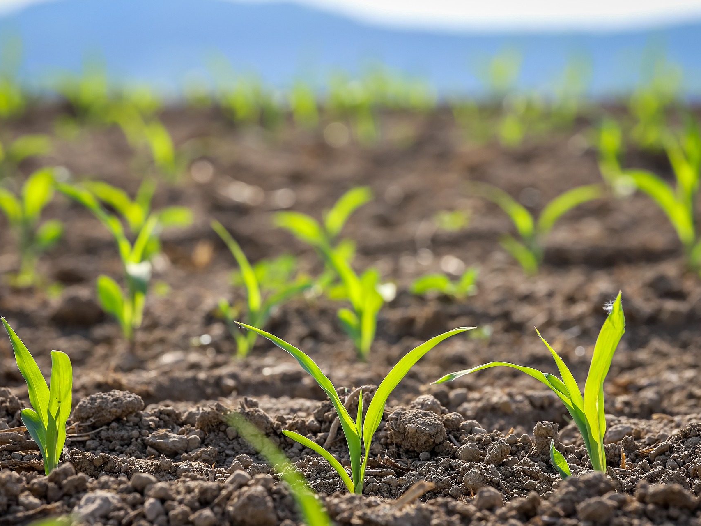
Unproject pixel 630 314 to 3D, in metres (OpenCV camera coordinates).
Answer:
(0.94, 0.17, 2.07)

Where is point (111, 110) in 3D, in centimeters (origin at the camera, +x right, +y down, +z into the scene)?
(-226, -144, 596)

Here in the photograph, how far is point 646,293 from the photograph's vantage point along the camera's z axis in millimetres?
2270

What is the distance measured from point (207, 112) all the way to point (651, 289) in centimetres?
517

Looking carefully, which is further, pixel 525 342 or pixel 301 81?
pixel 301 81

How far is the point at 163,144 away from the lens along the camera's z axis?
12.7 feet

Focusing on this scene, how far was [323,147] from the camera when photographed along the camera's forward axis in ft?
15.7

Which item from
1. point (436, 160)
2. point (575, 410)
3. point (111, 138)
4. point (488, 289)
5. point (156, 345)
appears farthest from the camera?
point (111, 138)

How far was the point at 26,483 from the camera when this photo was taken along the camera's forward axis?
1.12 metres

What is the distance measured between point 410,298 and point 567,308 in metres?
0.56

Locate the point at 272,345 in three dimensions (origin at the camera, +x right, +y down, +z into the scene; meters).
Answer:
(-0.25, 0.27, 2.01)

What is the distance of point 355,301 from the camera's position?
177 cm

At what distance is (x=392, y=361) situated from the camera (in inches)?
74.9

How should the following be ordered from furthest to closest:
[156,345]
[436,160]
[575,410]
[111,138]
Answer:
[111,138] > [436,160] > [156,345] > [575,410]

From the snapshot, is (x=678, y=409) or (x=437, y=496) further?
(x=678, y=409)

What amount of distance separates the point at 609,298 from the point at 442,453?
1.12m

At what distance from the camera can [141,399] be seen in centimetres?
145

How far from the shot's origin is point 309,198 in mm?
3708

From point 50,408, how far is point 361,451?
22.8 inches

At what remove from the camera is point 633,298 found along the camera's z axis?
2215 millimetres

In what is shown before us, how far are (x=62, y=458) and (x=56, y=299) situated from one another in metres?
1.26

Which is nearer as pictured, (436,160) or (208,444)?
(208,444)

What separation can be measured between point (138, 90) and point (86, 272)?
13.1 feet
